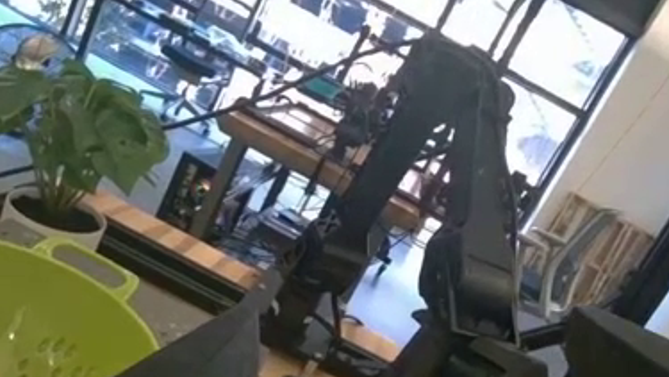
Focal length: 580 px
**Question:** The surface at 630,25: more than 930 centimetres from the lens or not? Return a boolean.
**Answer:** false

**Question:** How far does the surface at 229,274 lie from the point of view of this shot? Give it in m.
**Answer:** around 0.812 metres

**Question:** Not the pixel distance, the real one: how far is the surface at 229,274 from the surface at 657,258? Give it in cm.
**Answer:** around 54.5 centimetres

